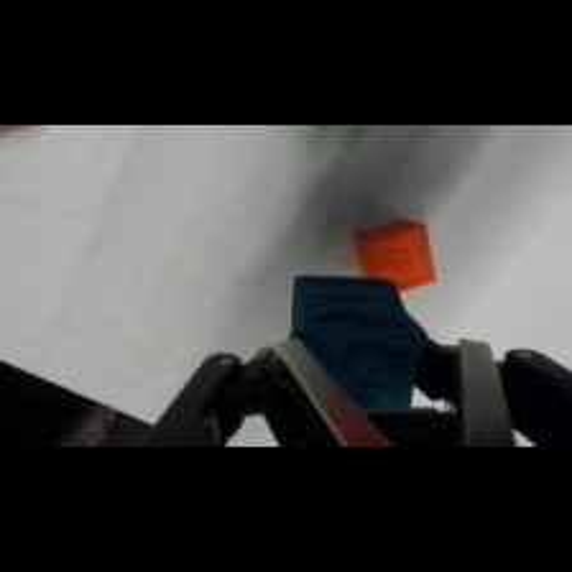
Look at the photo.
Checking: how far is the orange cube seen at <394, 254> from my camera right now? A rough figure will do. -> The distance from the camera to the orange cube seen at <394, 254> is 28 cm.
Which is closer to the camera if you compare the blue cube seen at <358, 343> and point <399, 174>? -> When the blue cube seen at <358, 343> and point <399, 174> are compared by distance to the camera, the closer is the blue cube seen at <358, 343>.
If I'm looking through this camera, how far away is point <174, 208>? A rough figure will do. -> Point <174, 208> sits 31 cm from the camera.
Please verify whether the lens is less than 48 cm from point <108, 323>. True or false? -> True
